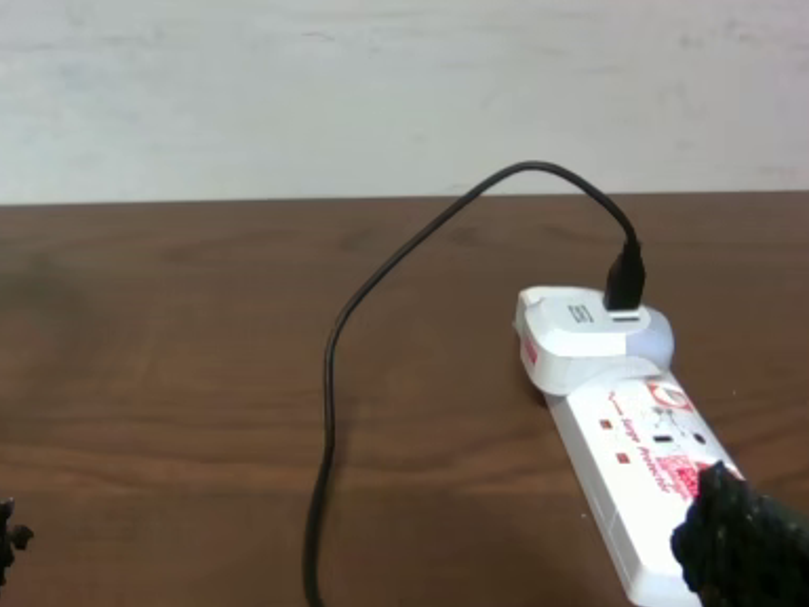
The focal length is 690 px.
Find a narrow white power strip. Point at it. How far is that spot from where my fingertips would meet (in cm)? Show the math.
Where the fingertips would meet: pixel (327, 551), depth ~ 9.5 cm
Narrow white power strip: pixel (635, 460), depth ~ 29.1 cm
Forward = object depth - fingertip depth = 29.1 - 9.5 = 19.6 cm
Right of the fingertips ~ 13.1 cm
Down from the fingertips ~ 3.4 cm
Total distance = sqrt(forward**2 + right**2 + down**2) = sqrt(19.6**2 + 13.1**2 + 3.4**2) = 23.8 cm
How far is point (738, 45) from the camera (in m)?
0.538
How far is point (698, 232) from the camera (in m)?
0.528
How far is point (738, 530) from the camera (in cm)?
8.2
